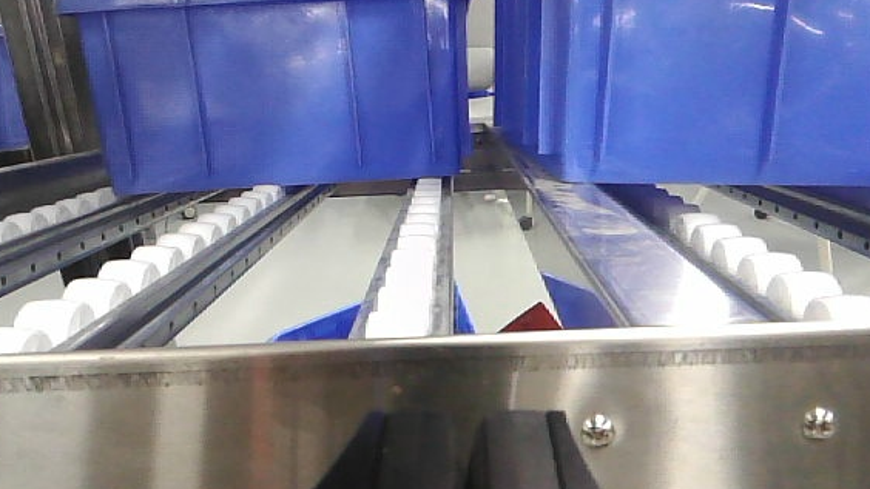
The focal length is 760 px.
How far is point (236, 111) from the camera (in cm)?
67.2
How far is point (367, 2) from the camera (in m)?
0.641
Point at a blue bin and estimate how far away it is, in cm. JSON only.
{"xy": [270, 82], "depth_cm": 66.3}
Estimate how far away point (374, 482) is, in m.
0.089
